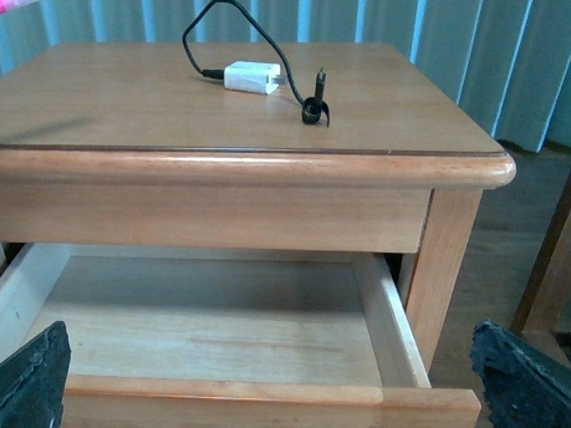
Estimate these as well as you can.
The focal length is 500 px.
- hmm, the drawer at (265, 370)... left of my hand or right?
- Right
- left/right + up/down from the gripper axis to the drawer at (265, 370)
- Right 2.8 cm, down 26.0 cm
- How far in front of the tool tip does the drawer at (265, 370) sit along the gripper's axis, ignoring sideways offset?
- 23.7 cm
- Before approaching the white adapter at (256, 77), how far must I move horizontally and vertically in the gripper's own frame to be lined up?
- Right 2.2 cm, down 4.6 cm
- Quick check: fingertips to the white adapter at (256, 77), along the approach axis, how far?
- 40.3 cm
